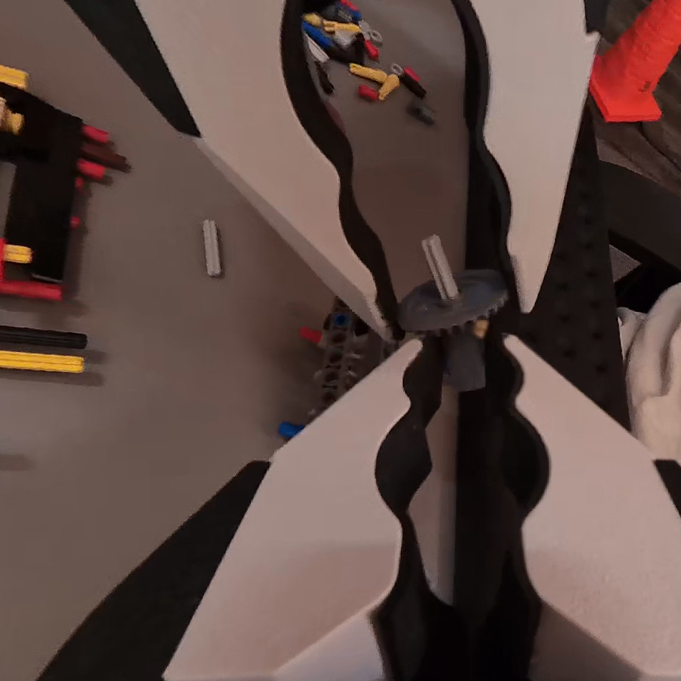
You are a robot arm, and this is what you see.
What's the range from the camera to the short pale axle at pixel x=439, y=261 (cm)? approximately 13.8 cm
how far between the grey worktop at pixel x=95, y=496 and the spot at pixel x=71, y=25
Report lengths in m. approximately 0.187 m
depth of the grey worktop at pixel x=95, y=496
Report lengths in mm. approximately 186 mm
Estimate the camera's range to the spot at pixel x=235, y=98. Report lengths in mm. approximately 115 mm
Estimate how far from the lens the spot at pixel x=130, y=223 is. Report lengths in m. approximately 0.237 m
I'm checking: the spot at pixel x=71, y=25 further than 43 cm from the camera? no
